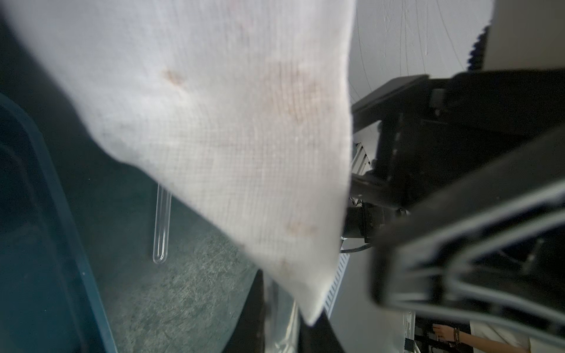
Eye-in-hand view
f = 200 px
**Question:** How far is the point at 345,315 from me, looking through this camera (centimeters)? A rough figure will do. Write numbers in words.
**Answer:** forty-two centimetres

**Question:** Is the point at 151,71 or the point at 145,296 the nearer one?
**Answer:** the point at 151,71

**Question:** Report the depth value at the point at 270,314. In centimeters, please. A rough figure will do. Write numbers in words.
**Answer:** seven centimetres

